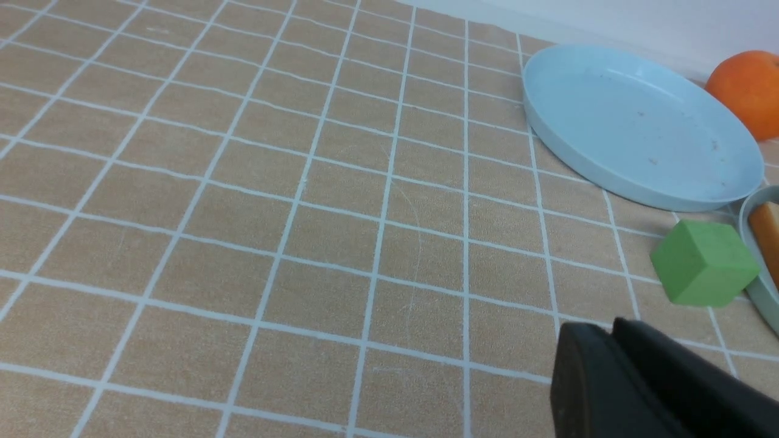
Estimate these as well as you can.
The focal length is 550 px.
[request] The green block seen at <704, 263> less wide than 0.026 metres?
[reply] No
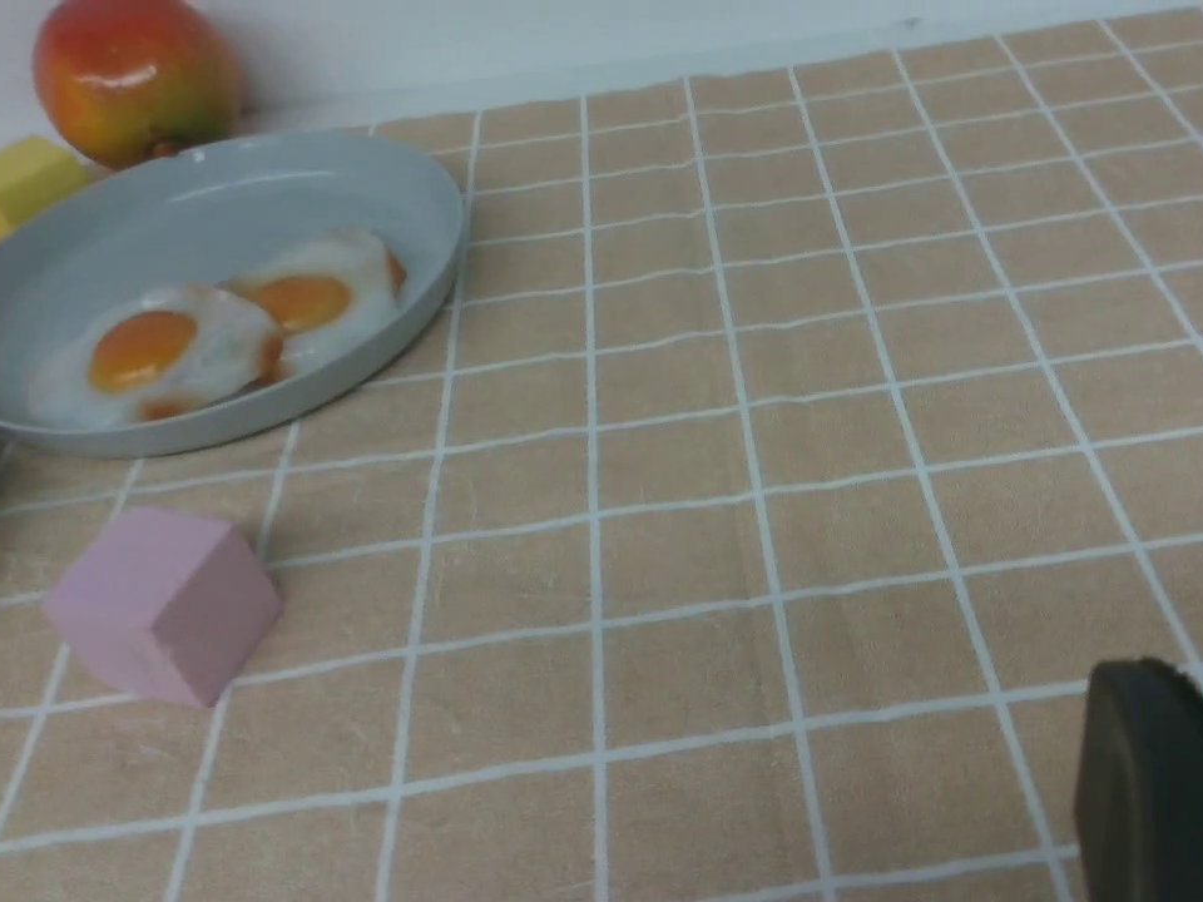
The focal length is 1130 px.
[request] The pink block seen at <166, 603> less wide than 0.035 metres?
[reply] No
